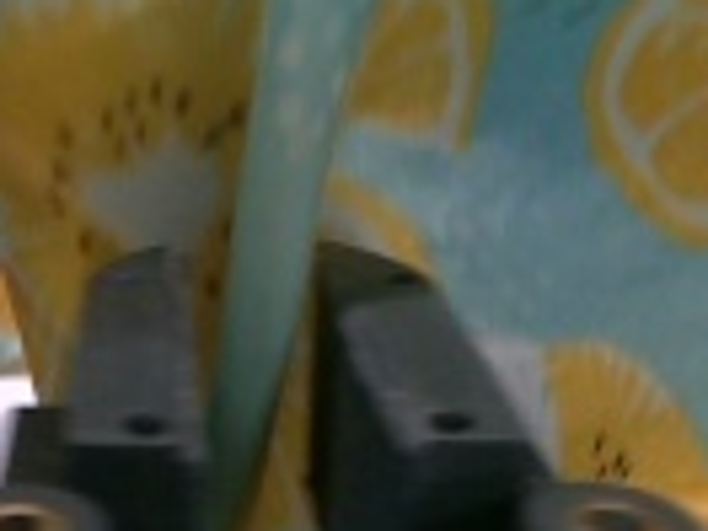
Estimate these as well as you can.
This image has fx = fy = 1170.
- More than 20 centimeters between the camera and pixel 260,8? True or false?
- False.
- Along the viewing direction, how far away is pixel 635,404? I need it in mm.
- The camera is 172 millimeters from pixel 635,404.
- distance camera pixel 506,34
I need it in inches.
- Roughly 4.9 inches.
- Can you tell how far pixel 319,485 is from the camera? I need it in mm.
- The depth is 97 millimeters.
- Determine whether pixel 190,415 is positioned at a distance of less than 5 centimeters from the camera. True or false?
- False.
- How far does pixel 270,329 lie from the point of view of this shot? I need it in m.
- It's roughly 0.108 meters from the lens.
